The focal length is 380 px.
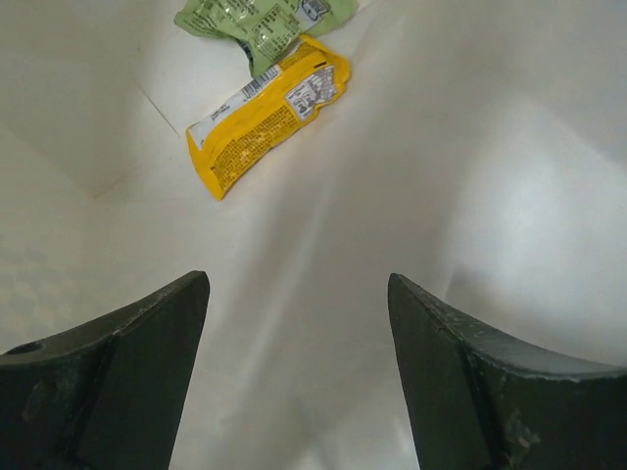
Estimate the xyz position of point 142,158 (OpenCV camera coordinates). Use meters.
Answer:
(-0.143, -0.067, 0.321)

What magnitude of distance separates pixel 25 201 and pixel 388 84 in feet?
1.114

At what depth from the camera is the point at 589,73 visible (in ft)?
0.742

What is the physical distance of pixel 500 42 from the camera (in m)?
0.250

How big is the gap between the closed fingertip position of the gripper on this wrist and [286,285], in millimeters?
101

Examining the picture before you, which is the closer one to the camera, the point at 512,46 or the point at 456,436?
the point at 456,436

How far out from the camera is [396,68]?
26.7 centimetres

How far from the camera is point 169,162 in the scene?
310 mm

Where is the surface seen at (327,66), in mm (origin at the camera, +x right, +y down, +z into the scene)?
(10, -116, 258)

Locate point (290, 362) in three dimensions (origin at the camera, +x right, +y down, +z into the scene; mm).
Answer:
(-13, 76, 234)

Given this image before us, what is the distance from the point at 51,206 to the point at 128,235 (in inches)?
3.97

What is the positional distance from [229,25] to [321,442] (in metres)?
0.277

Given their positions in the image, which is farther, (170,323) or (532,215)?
(532,215)

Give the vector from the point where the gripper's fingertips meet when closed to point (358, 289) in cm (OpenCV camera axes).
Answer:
(2.6, 1.3, 8.4)

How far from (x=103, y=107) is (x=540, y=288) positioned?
0.383m

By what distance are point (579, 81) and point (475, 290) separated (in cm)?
14.1

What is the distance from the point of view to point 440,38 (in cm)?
26.4

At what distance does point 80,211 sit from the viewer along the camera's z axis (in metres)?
0.327

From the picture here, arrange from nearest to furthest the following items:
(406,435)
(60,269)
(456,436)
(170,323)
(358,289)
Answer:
(456,436), (170,323), (406,435), (358,289), (60,269)

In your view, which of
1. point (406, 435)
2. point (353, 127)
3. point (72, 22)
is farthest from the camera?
point (72, 22)

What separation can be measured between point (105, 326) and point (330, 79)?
221mm

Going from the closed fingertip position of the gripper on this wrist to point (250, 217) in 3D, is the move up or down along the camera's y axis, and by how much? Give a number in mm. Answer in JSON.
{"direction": "up", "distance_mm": 33}

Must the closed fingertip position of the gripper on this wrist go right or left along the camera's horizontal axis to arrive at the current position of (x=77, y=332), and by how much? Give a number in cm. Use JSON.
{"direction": "left", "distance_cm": 5.6}

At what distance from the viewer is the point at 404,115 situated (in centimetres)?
25.6

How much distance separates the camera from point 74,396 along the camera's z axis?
0.069m

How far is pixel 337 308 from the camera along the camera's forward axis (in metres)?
0.234

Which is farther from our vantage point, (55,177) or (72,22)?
(72,22)
